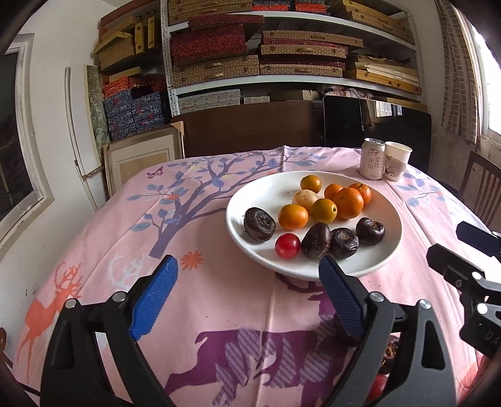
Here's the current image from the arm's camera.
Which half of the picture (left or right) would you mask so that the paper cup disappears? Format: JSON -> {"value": "right"}
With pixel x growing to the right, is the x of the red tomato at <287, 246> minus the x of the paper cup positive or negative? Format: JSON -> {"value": "negative"}
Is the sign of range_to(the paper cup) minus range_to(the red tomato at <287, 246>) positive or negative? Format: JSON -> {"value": "positive"}
